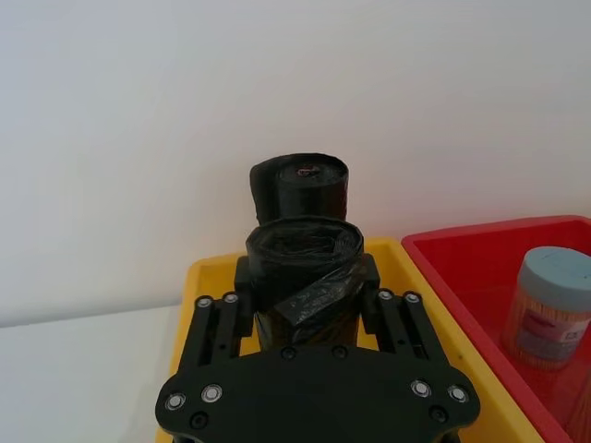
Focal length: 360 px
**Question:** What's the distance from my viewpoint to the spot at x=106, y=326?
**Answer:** 33.9 cm or so.

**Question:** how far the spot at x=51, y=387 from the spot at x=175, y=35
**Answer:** Roughly 28.4 cm.

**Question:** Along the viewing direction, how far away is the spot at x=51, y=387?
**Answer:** 28.1 cm from the camera.

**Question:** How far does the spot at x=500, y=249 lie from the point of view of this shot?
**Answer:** Roughly 34.3 cm from the viewpoint.

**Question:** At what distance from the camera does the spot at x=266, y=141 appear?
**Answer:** Roughly 30.6 cm from the viewpoint.

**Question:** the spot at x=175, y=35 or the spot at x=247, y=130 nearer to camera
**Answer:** The spot at x=175, y=35, it seems.

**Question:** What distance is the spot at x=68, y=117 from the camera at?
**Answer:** Roughly 27.6 cm.

